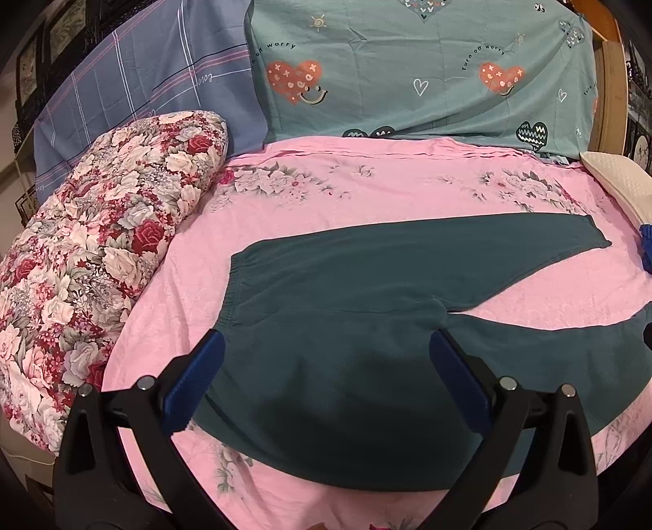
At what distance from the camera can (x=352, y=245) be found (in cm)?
33.9

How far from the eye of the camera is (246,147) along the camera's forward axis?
2.022 ft

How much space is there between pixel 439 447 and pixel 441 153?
61.1 centimetres

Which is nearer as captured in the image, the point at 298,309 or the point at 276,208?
the point at 298,309

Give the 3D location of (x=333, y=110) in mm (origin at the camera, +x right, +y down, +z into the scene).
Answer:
(23, -410, 604)

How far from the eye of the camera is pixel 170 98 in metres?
0.543

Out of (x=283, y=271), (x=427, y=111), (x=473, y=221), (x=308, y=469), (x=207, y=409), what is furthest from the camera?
(x=427, y=111)

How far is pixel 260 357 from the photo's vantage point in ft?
0.733

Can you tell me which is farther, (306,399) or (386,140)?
(386,140)

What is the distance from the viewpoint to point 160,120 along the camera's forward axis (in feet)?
1.577

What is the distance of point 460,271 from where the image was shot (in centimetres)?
28.0

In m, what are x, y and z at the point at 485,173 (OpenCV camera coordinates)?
(0.372, -0.198, 0.471)

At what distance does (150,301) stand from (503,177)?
2.444 ft

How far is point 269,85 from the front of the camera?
1.850 ft

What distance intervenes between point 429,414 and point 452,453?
4.3 cm

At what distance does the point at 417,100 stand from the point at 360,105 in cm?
16.0

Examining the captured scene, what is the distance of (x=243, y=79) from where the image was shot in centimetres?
49.5
